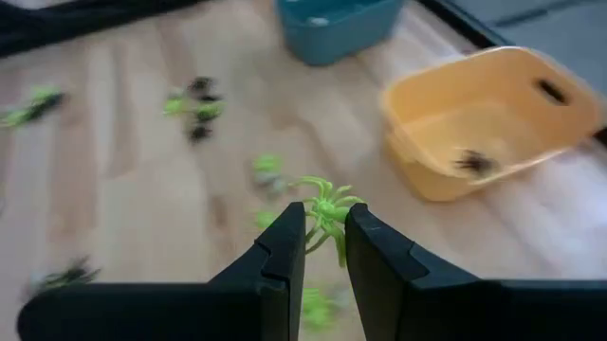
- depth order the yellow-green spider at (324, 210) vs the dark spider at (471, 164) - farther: The dark spider.
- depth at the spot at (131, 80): 0.378m.
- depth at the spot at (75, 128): 0.338m.
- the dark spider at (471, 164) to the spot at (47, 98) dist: 0.474m.
